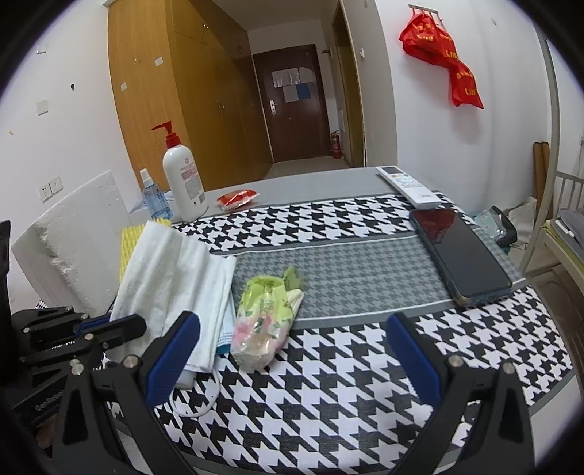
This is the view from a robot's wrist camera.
Is the distance from the camera to point (281, 367) greater than the distance to point (181, 132)?
No.
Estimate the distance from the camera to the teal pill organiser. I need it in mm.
I'd need a view that shows the teal pill organiser, and this one doesn't.
Locate a red packet with one point.
(237, 199)
Can you see the pump bottle?
Yes.
Point (177, 300) closer than 80 millimetres to the lens?
No.
